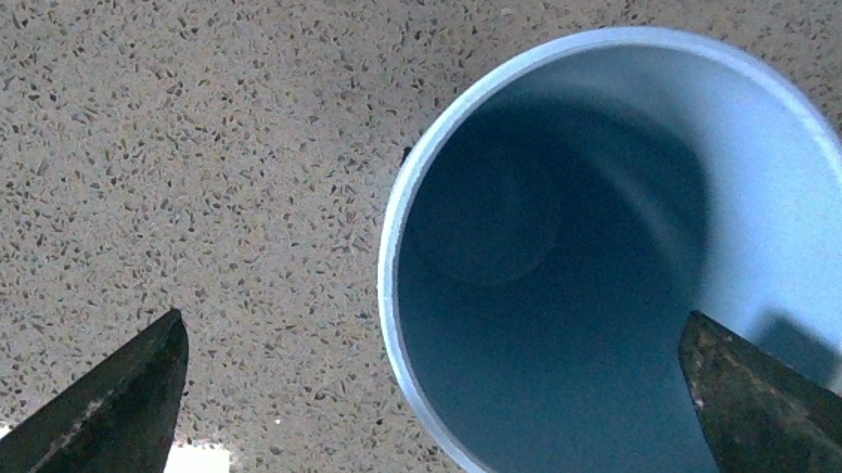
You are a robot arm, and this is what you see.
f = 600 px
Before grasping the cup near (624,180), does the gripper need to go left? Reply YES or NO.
NO
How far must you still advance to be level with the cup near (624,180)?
About 0.062 metres
